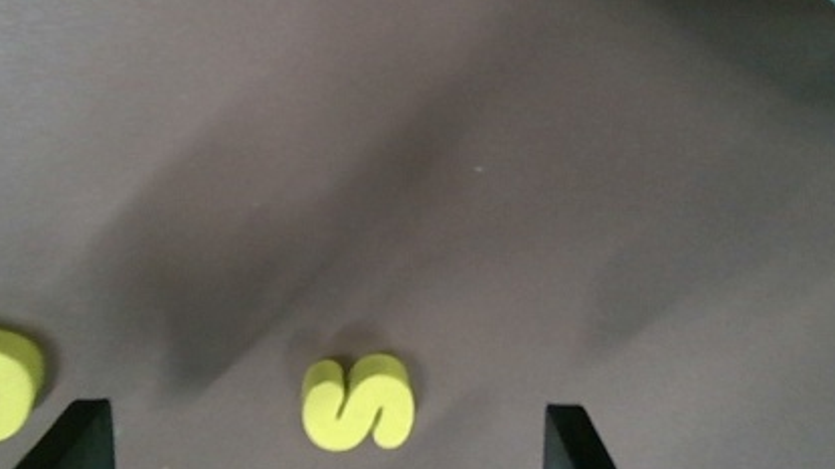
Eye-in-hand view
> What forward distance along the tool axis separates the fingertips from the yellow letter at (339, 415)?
0.3 in.
